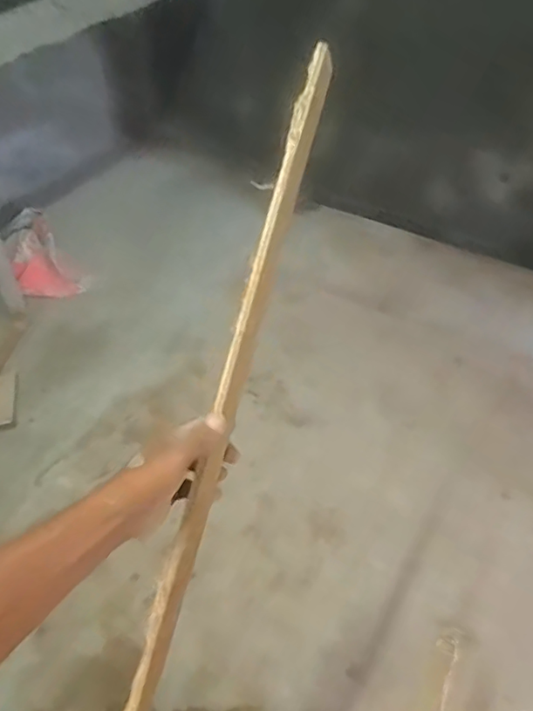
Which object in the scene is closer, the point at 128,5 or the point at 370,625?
the point at 370,625

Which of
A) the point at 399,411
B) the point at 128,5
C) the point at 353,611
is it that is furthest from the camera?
the point at 128,5

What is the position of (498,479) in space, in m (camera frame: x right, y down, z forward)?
(0.768, 0.412, 1.796)

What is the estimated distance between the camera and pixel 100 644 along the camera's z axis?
1.27 meters

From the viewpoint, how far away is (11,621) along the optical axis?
1.246 feet

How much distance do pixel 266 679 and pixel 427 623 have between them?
43.5 cm

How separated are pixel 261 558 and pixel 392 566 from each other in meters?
0.36

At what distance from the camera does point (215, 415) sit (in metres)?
0.51

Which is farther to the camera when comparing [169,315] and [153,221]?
[153,221]

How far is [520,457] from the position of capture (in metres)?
1.85

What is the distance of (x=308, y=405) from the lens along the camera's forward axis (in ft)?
6.33

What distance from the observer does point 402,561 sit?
146.0 cm

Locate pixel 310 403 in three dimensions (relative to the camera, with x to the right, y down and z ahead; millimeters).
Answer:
(154, 173, 1930)

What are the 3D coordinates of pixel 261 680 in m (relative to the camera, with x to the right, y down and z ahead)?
(-0.013, 0.781, 1.256)

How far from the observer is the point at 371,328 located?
2337mm

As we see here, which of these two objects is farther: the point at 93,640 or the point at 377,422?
the point at 377,422

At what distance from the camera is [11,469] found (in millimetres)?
1667

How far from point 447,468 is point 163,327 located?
3.507ft

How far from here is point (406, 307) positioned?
2.43m

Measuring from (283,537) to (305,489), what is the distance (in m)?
0.37

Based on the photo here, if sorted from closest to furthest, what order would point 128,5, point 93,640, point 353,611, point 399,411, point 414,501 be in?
point 93,640, point 353,611, point 414,501, point 399,411, point 128,5

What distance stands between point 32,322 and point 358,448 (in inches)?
53.54

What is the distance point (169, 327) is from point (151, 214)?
72.0 cm
